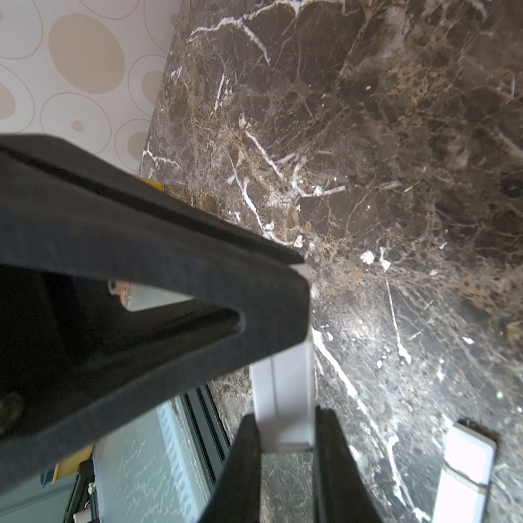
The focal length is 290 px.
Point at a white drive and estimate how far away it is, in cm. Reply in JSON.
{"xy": [465, 471], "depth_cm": 13.3}
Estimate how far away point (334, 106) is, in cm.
21.3
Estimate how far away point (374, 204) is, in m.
0.184
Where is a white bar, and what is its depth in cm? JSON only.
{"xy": [286, 393], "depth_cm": 8.5}
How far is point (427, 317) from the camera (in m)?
0.156
